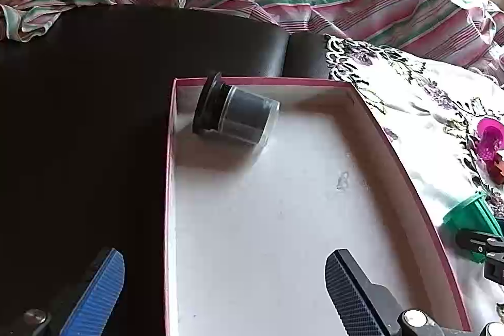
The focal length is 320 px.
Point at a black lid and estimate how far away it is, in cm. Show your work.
Pixel: (209, 105)
Edges: (201, 133), (220, 75)
Span in the image = √((220 − 201)² + (133 − 75)²) = 61 px
Actual span ≈ 5.2 cm
Depth = focal length × actual span ÷ span in the image = 320 × 5.2 ÷ 61 = 27.3 cm
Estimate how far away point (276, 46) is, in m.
0.433
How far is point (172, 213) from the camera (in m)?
0.213
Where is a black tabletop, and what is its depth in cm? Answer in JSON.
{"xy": [20, 140], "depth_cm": 27.8}
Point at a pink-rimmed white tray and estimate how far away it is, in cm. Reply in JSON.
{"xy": [278, 269], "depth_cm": 20.2}
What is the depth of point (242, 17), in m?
0.496
